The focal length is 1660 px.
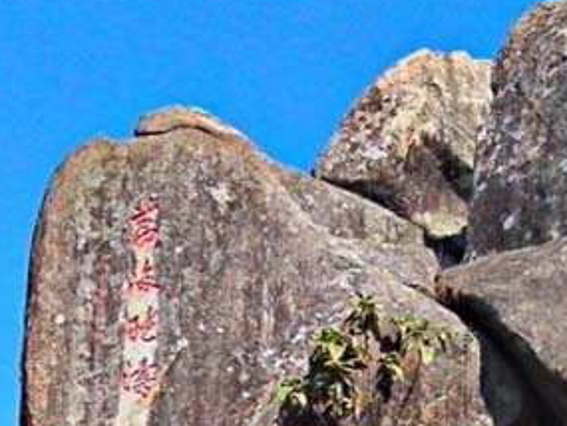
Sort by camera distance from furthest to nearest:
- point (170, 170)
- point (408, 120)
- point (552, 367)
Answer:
point (408, 120) → point (170, 170) → point (552, 367)

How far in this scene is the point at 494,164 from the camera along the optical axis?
16013 millimetres

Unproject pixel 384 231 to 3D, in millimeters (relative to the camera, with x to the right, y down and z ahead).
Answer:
(1036, 193, 16963)

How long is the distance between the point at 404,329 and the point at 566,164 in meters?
2.45

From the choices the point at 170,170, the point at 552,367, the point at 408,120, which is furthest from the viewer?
the point at 408,120

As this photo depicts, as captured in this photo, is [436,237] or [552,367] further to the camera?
[436,237]

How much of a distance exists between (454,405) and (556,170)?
265 centimetres

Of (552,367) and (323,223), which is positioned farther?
(323,223)

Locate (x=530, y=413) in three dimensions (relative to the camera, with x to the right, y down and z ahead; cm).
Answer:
(208, 169, 1390)

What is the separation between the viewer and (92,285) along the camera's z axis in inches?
604

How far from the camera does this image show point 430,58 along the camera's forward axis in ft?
65.5

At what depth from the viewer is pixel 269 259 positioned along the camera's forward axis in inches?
604

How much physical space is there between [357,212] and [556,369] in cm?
420

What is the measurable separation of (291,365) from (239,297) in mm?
852

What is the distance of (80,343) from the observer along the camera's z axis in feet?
49.4

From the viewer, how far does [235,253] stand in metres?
15.3

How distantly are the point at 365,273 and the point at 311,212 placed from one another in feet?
4.16

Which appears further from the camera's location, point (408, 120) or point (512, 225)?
point (408, 120)

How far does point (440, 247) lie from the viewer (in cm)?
1784

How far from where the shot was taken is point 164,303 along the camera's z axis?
15083 mm

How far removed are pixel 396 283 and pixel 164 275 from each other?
214 centimetres

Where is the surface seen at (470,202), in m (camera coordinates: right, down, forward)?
(1.90, -0.11, 16.85)

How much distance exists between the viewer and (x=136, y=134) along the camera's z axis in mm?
16454
